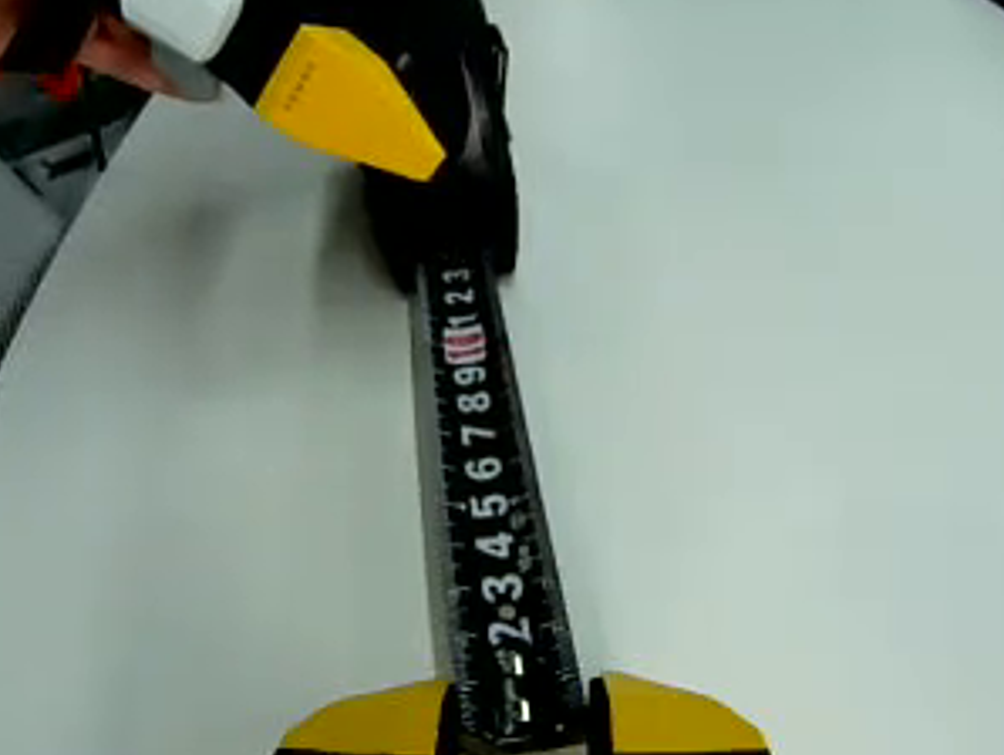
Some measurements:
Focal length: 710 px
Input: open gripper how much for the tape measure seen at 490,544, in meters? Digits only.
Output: 0.023
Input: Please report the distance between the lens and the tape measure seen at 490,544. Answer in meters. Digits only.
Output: 0.134
